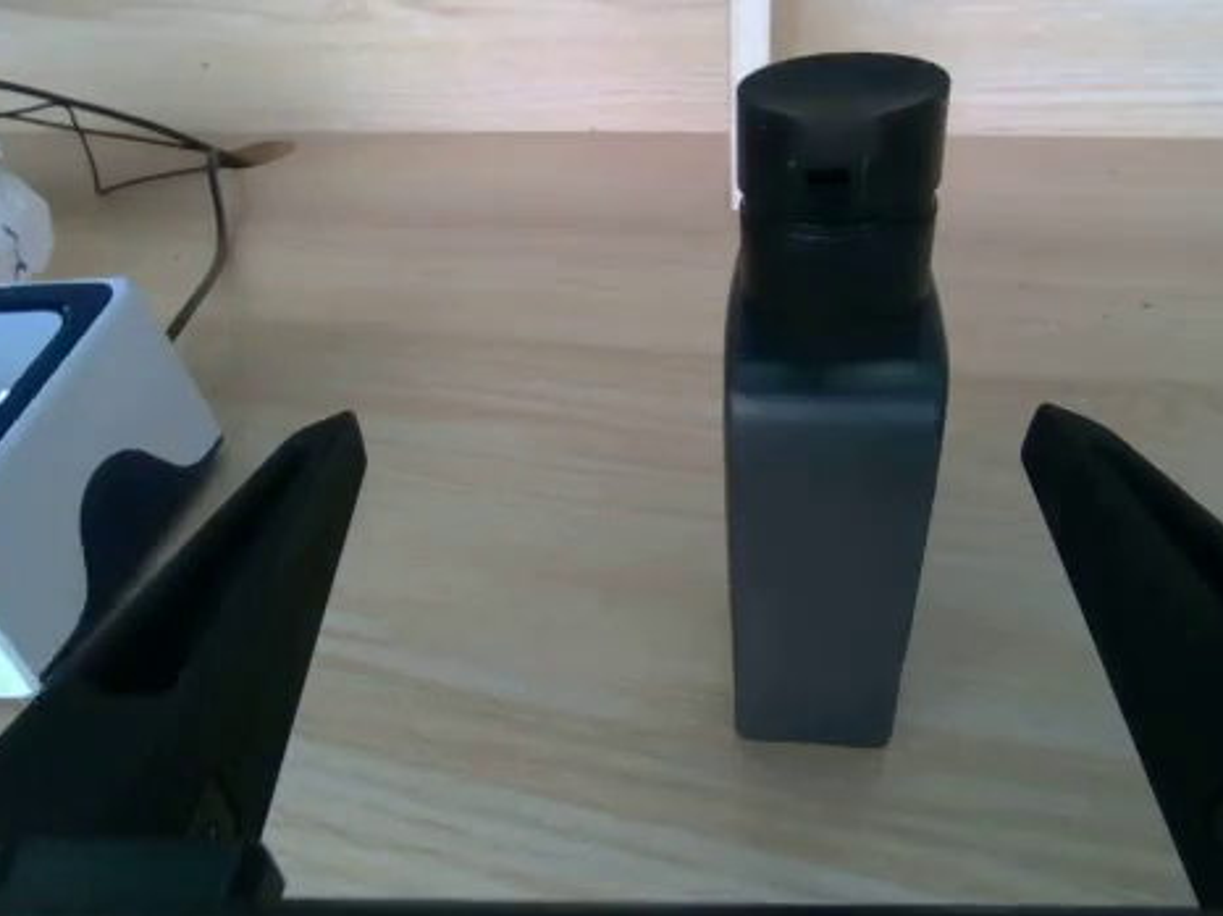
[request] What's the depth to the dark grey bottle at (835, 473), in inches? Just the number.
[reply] 5.4
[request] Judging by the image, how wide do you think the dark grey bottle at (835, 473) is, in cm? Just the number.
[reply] 3.3
